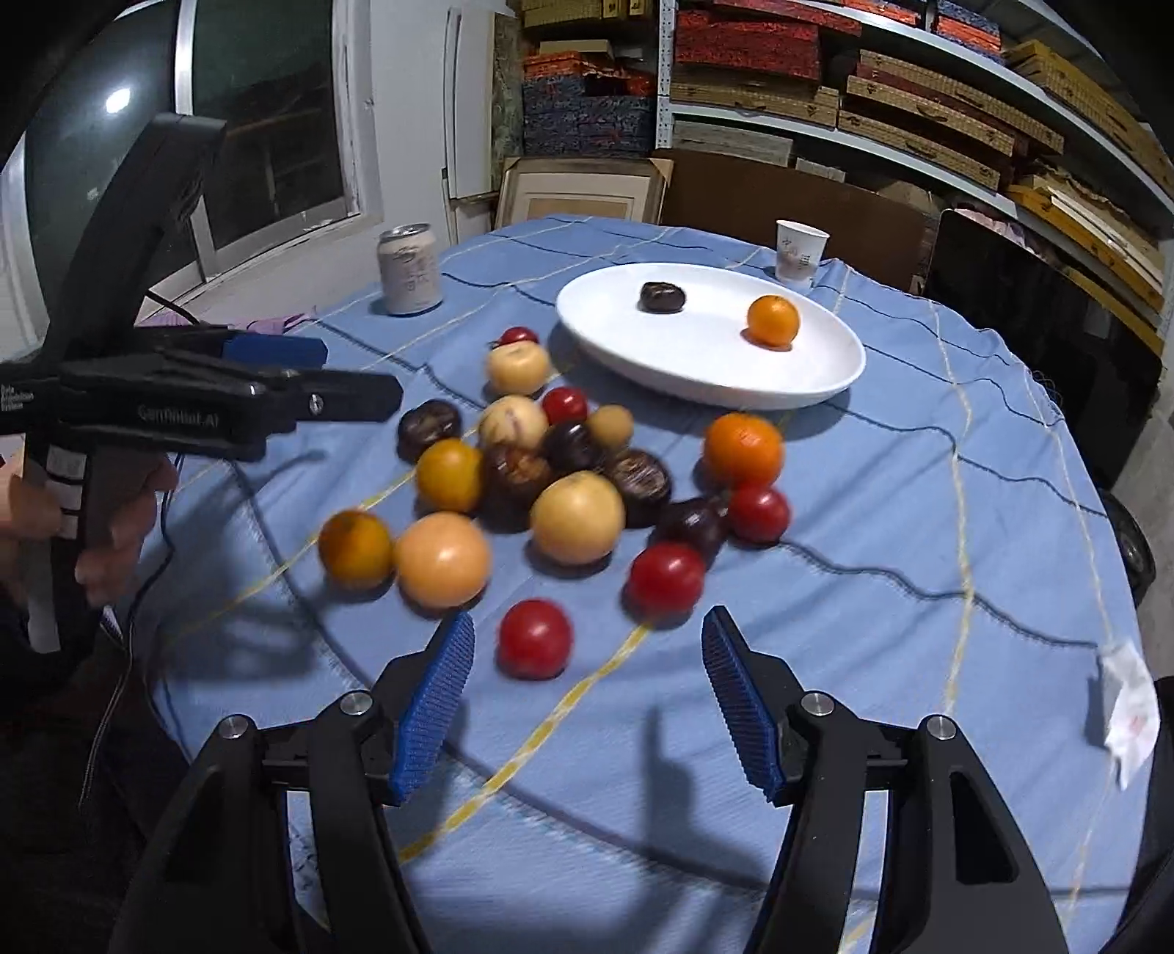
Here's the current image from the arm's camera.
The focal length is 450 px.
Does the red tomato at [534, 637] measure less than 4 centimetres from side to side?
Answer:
Yes.
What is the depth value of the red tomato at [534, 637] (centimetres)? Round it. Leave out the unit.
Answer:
16
